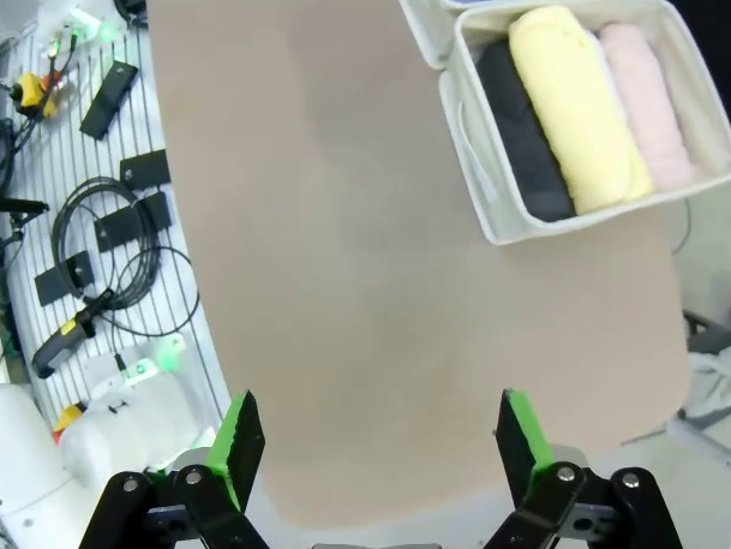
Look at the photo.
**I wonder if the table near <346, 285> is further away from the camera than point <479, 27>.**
yes

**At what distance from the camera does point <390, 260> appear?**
49.8 cm

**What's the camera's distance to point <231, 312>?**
51.2 cm

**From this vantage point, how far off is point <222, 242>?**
51.0 cm

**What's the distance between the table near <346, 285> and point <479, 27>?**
31.7 cm

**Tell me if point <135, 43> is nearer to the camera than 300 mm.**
no

